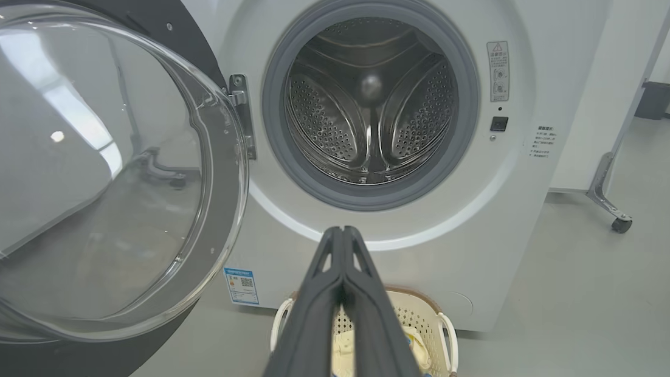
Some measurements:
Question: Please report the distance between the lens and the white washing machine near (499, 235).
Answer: 492 mm

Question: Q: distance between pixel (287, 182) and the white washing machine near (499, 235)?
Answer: 369 mm

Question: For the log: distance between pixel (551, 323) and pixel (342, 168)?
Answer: 594 mm

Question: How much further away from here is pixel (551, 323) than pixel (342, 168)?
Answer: 114 mm

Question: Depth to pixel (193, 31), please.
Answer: 339 mm

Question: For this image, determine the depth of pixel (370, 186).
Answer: 526 mm

